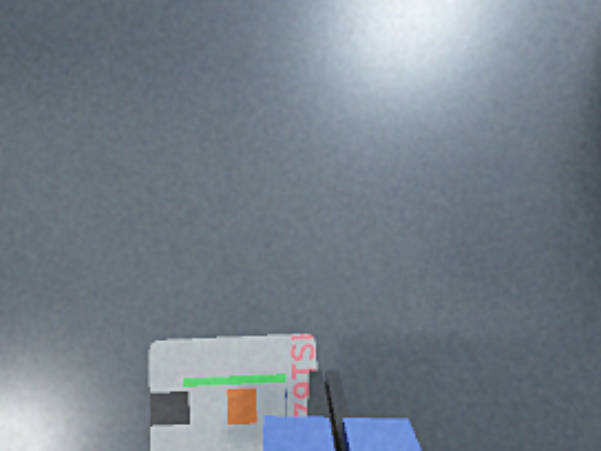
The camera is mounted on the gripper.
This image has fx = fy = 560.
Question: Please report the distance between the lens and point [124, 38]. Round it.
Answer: About 8 inches

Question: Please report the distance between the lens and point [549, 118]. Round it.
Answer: About 8 inches

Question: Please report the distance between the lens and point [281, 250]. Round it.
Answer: About 7 inches

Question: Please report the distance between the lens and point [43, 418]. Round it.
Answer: About 7 inches

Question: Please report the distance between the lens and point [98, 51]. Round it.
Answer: About 8 inches

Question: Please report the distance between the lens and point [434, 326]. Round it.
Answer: About 7 inches

